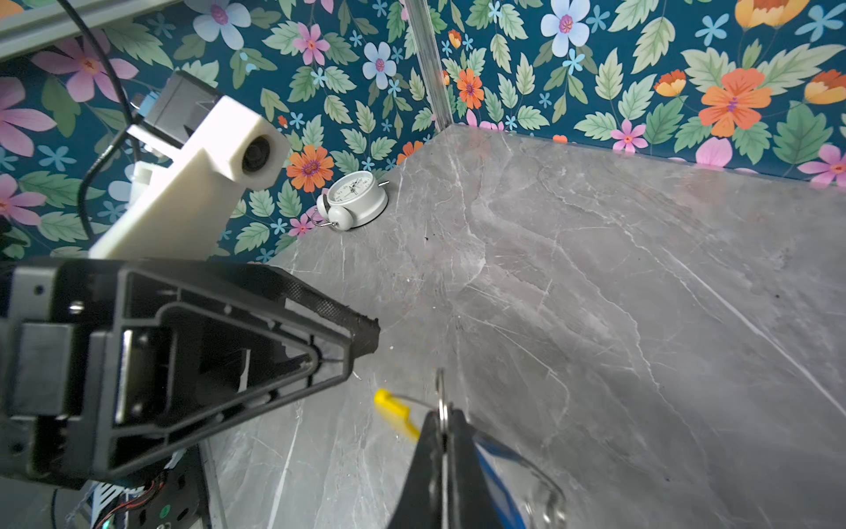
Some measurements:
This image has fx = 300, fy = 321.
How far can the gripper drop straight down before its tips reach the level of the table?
About 21.7cm
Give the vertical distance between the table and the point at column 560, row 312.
About 0.0cm
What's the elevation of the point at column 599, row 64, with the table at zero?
About 11.8cm
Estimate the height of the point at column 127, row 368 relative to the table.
About 25.5cm
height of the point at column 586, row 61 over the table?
About 12.3cm
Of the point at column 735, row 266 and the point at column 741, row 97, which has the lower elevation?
The point at column 735, row 266
